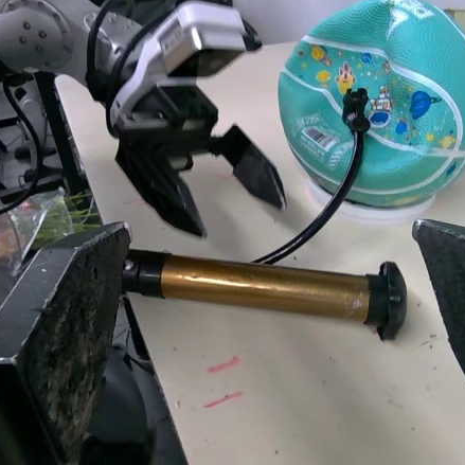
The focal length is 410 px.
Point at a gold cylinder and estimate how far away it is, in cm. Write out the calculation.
Location: (286, 289)
Edge pixels: (162, 274), (369, 299)
Apparent size = √((369 - 162)² + (299 - 274)²) = 209 px
Physical size ≈ 12.8 cm
Depth = focal length · physical size / apparent size = 410 · 12.8 / 209 = 25.1 cm
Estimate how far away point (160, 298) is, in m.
0.29
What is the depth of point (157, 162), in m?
0.25
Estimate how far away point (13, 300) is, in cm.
6.3
